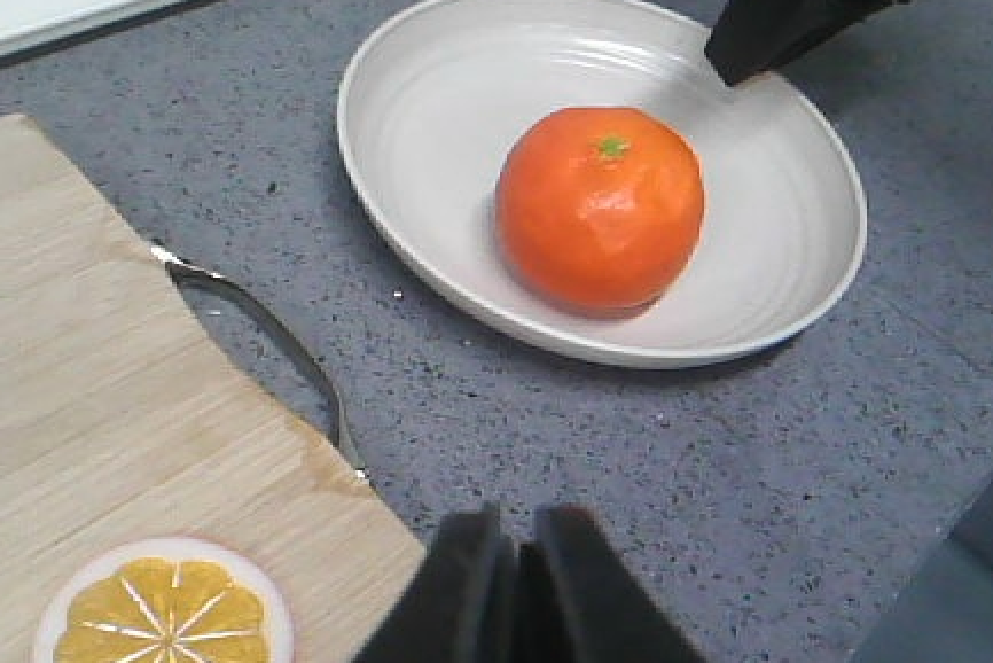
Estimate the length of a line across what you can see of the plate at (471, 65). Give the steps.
Physical span ~ 19.6 cm
Opposite edges: (343, 84), (856, 270)
Apparent span = sqrt((856 - 343)**2 + (270 - 84)**2) = 546 px
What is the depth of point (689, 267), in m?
0.42
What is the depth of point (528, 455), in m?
0.35
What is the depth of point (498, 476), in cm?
34.3
